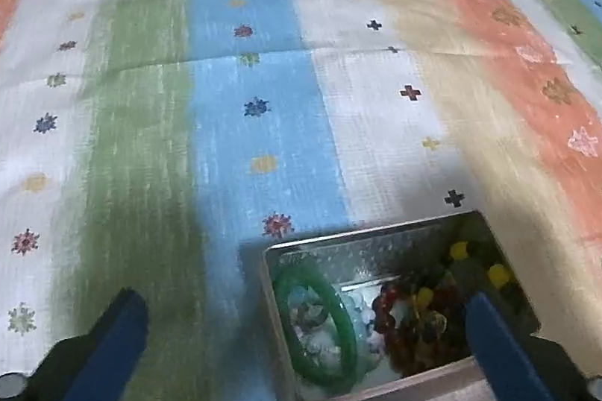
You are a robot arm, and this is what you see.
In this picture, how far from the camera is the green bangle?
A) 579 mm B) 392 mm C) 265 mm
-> C)
